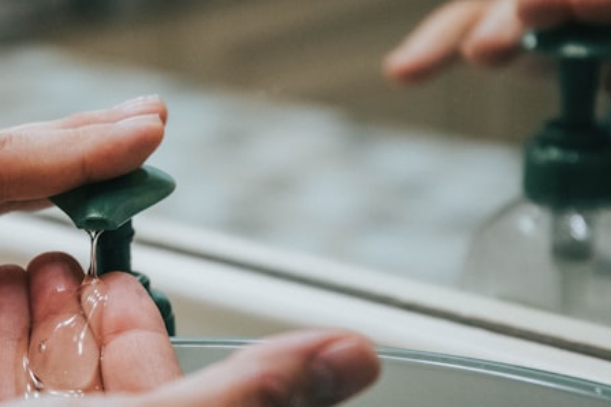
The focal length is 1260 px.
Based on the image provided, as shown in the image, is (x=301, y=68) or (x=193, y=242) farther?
(x=301, y=68)

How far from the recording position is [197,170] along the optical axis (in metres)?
0.85

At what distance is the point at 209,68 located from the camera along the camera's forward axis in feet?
3.50

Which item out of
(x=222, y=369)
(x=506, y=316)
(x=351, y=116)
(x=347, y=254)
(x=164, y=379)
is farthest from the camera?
(x=351, y=116)

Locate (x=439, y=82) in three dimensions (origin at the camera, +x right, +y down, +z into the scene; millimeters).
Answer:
(72, -66, 699)

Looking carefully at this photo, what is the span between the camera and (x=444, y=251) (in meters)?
0.68

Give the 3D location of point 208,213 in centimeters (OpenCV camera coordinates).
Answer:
(-6, 1, 75)

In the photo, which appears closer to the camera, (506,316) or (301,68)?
(506,316)

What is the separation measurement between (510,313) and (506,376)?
13cm

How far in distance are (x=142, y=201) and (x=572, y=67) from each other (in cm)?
23

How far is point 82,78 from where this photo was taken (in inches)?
39.6

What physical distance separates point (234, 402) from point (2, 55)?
81 centimetres

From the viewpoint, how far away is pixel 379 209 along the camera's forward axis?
2.58ft

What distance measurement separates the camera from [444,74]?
2.25 feet

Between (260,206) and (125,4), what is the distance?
483 millimetres

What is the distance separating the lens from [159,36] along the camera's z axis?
115 cm

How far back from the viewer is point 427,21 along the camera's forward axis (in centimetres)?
69

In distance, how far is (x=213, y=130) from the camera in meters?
0.92

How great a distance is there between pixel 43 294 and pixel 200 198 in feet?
1.11

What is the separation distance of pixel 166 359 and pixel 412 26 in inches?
14.1

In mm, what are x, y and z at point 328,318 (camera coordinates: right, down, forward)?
(10, 52, 573)

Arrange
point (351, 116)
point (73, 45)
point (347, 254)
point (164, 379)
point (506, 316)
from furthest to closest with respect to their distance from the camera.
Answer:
point (73, 45), point (351, 116), point (347, 254), point (506, 316), point (164, 379)

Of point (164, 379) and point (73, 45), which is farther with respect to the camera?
point (73, 45)
